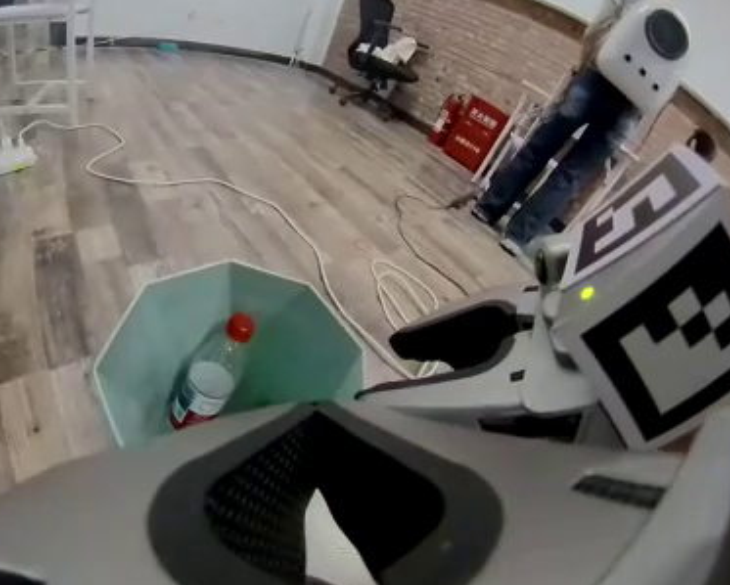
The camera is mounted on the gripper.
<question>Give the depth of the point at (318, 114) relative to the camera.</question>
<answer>1668mm.</answer>
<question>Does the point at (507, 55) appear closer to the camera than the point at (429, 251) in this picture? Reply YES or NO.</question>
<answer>NO.</answer>
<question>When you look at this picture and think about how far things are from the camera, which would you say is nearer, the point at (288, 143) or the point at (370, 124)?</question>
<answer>The point at (288, 143).</answer>
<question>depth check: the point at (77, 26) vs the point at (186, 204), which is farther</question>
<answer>The point at (77, 26).</answer>
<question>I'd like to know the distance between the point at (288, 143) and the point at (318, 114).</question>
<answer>679mm.</answer>
